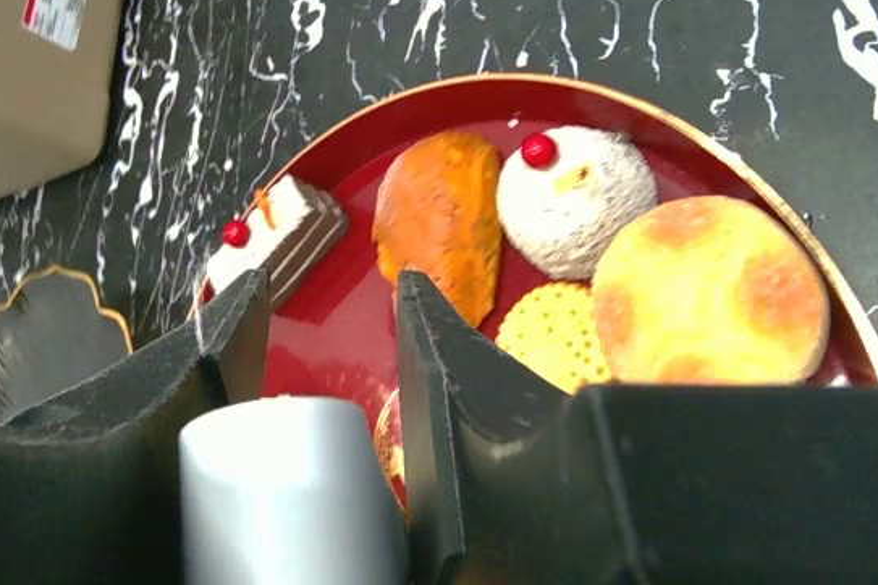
To slide the orange pastry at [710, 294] to the nearest side edge of the photo, which way should it move, left or right?
Answer: Right.
Would taping a card over the left half of the image leave the orange pastry mostly uncovered?
Answer: Yes.
